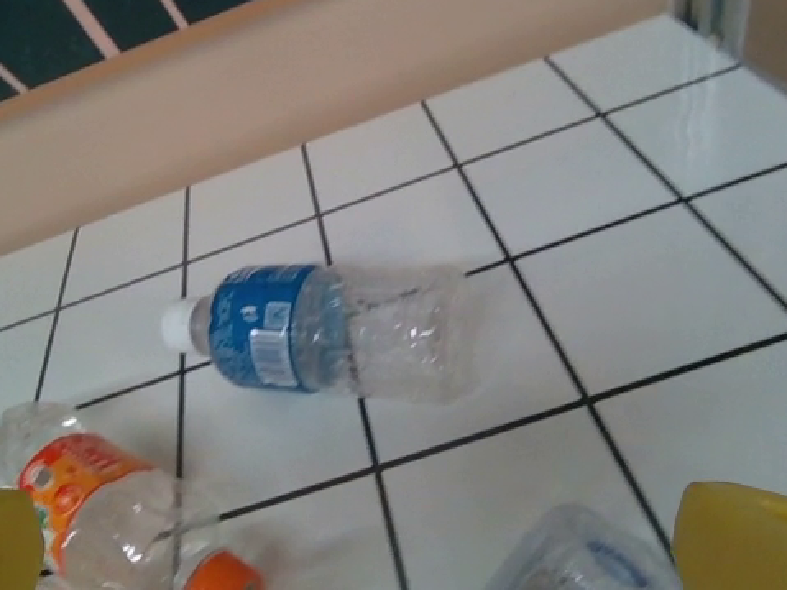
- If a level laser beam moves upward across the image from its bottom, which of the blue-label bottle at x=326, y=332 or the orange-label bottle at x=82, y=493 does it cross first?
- the orange-label bottle
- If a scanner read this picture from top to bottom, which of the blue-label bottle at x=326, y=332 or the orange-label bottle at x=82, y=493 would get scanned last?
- the orange-label bottle
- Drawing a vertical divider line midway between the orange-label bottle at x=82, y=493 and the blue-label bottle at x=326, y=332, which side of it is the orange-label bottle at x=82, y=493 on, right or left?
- left
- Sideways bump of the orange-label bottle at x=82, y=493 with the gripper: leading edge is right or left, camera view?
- left
